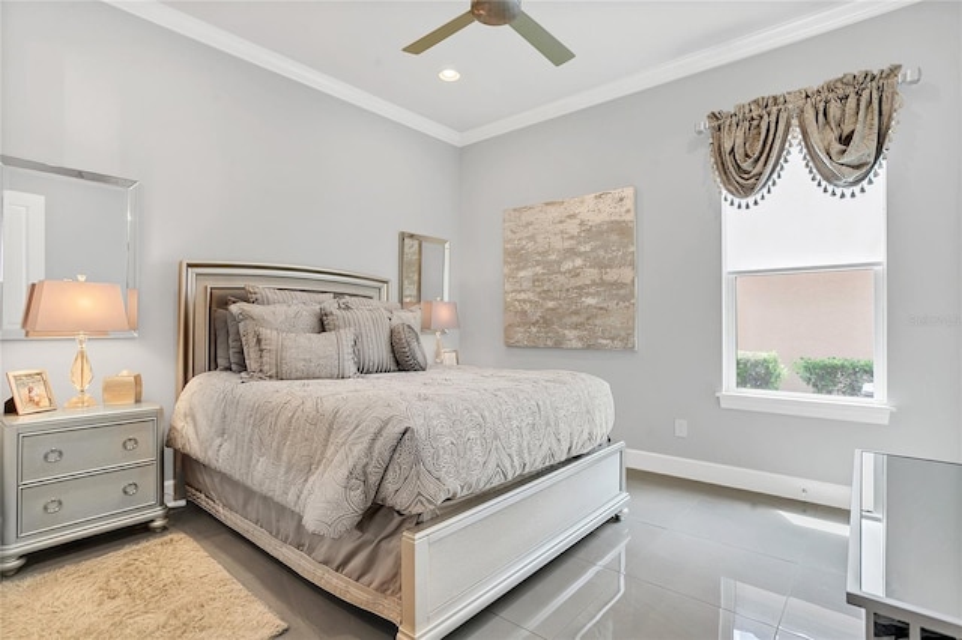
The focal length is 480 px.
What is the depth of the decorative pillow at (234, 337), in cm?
291.6
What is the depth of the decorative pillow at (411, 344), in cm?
327.1
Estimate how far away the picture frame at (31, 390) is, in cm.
235.7
